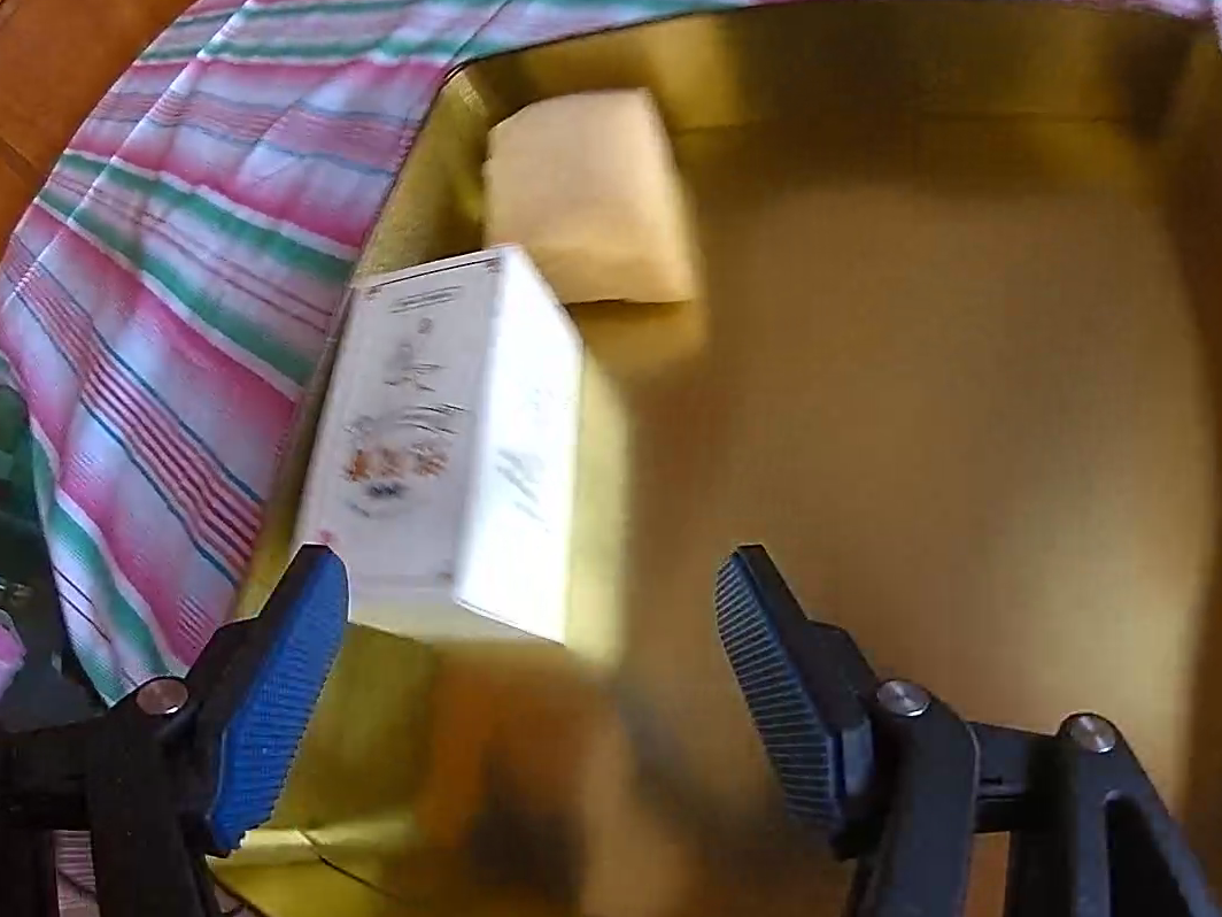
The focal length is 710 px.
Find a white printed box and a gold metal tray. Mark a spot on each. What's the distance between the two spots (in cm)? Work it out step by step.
White printed box: pixel (446, 433), depth: about 16.6 cm
Gold metal tray: pixel (949, 391), depth: about 17.0 cm
Offset in the image plane: about 13.6 cm
Depth offset = 17.0 - 16.6 = 0.4 cm
Total distance = sqrt(offset in the image plane^2 + depth offset^2) = sqrt(13.6^2 + 0.4^2) = 13.6 cm
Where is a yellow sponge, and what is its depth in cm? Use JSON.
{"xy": [586, 207], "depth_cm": 20.8}
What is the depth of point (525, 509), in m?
0.176
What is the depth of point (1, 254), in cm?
62.7
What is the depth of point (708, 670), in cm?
16.6
